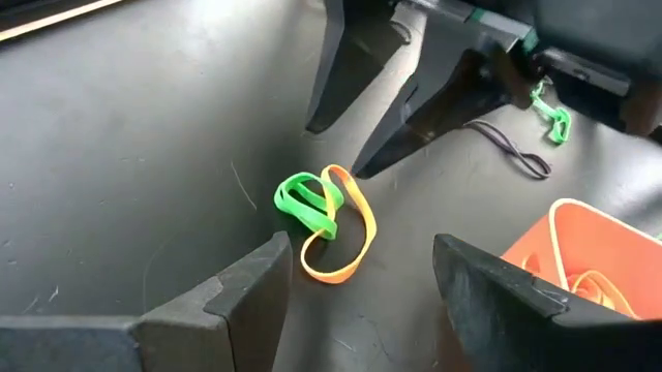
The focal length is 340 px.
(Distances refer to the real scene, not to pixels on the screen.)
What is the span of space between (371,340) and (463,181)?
0.151 metres

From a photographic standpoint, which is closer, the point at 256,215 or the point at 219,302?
the point at 219,302

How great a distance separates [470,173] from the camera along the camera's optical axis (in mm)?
266

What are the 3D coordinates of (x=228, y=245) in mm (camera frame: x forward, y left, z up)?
(158, 50, -27)

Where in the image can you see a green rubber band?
(307, 203)

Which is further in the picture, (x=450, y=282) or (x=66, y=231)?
(x=66, y=231)

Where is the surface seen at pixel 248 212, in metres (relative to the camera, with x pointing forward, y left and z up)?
(0.173, 0.044, -0.012)

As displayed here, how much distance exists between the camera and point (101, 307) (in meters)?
0.126

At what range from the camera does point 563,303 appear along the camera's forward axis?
62 mm

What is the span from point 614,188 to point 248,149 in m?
0.371

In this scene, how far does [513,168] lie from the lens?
295mm

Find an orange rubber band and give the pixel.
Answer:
[347, 237]

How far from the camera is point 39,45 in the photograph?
0.190 meters

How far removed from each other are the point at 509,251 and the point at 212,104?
0.198m

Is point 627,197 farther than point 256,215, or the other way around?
point 627,197

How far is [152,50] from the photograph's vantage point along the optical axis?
221 millimetres

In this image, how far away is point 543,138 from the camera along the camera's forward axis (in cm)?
35.3

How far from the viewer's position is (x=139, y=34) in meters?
0.226

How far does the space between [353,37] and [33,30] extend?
0.189 metres
